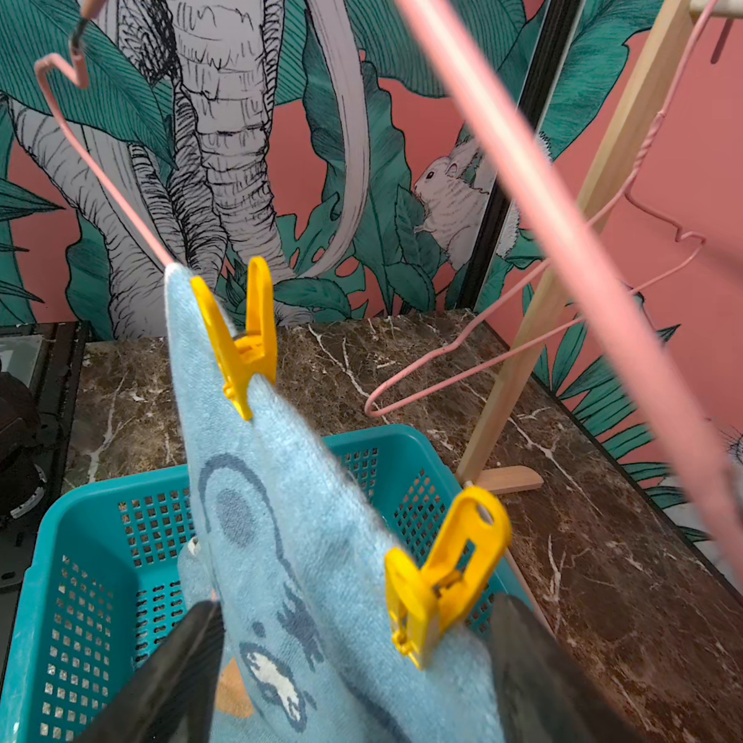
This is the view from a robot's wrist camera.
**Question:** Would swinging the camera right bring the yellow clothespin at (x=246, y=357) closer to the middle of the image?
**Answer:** no

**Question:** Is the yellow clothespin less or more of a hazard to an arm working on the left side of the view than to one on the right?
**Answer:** more

